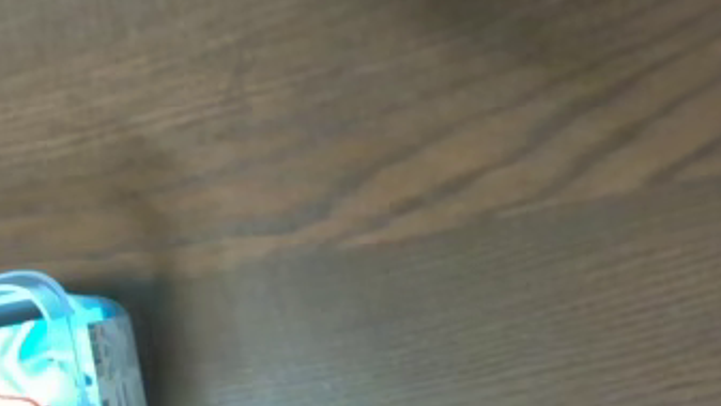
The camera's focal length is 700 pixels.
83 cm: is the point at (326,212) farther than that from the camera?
no
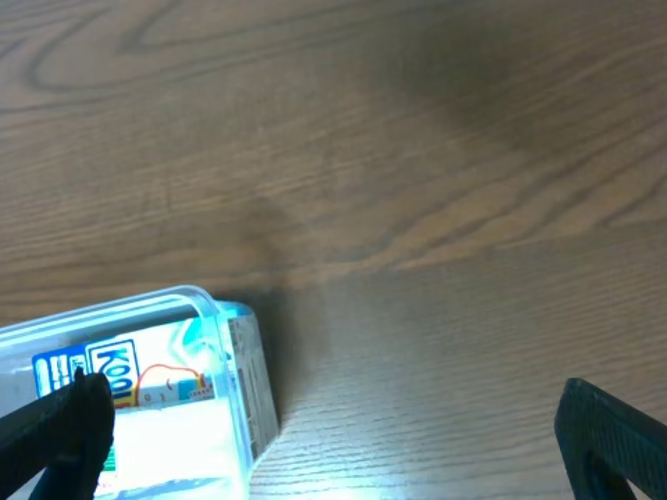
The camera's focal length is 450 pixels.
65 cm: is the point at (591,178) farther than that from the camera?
no
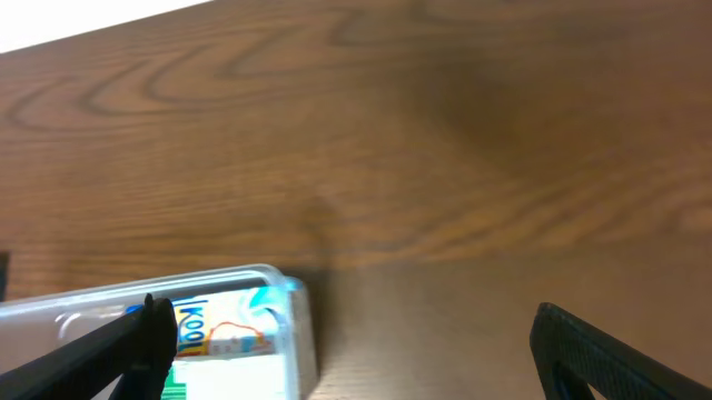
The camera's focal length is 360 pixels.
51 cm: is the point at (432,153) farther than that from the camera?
no
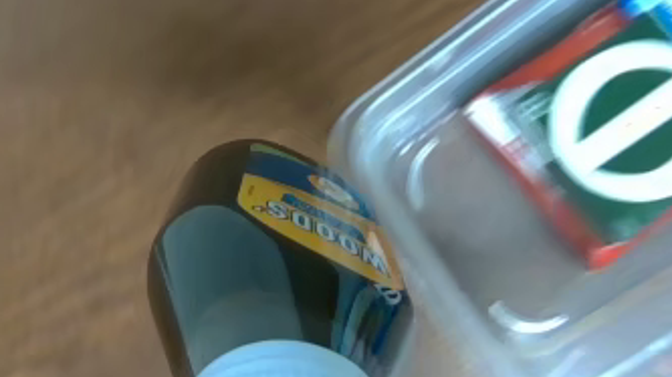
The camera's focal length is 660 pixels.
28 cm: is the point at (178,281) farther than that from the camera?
no
